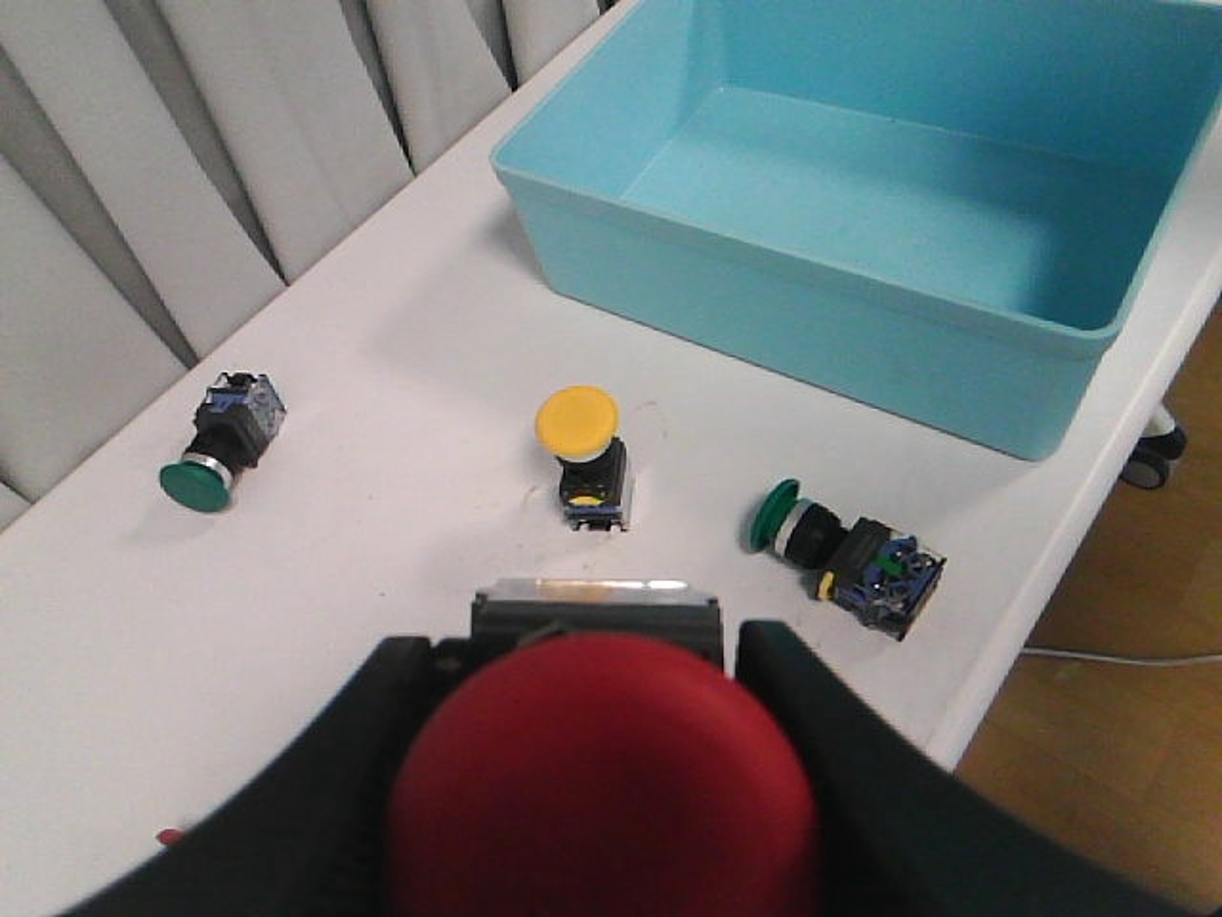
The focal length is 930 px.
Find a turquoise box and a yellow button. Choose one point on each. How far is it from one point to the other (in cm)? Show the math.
Turquoise box: at (892, 201), depth ≈ 55.5 cm
Yellow button: at (579, 419), depth ≈ 40.9 cm
Offset in the image plane ≈ 22.1 cm
Depth offset = 55.5 - 40.9 = 14.6 cm
Distance = √(offset in the image plane² + depth offset²) = √(22.1² + 14.6²) = 26.5 cm
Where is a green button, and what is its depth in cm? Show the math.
Location: (188, 482)
Edge pixels: (161, 469), (227, 502)
Span in pixels = √((227 - 161)² + (502 - 469)²) = 74 px
Real span ≈ 3.6 cm
Depth = focal length × real span / span in pixels = 930 × 3.6 / 74 = 45.2 cm
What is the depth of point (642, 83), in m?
0.58
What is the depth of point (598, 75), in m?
0.54
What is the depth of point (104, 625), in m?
0.48
